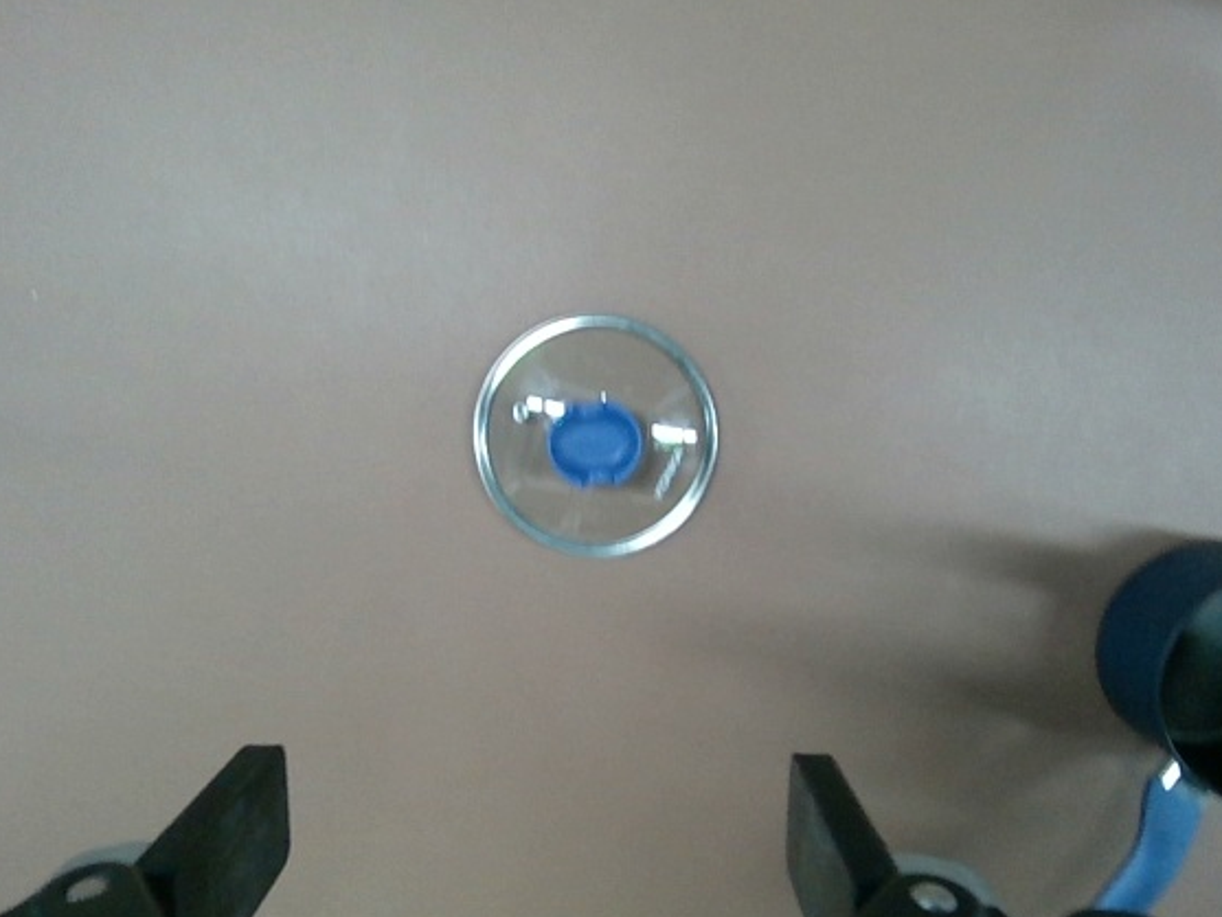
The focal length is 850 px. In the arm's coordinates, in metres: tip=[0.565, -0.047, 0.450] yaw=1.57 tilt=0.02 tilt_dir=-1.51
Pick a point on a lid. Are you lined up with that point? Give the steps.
Lid: pixel (597, 415)
Going straight down, the gripper lands at: (593, 511)
Offset right in the image ≈ 0.006 m
Offset up in the image ≈ 0.069 m
Image right, in the arm's axes = (cos(yaw), sin(yaw)) = (cos(1.57), sin(1.57)) = (0.001, 1.000)
Image up, in the arm's axes = (-sin(yaw), cos(yaw)) = (-1.000, 0.001)
Move = offset right × image right + offset up × image up = 0.006 × (0.001, 1.000) + 0.069 × (-1.000, 0.001) = (-0.069, 0.006) m
Goal = tip + move = (0.565, -0.047) + (-0.069, 0.006) = (0.496, -0.041) m
Distance to move = √((-0.069)² + 0.006²) = 0.069 m
Lined up (within 0.02 m)? 0.069 ≥ 0.02, so no
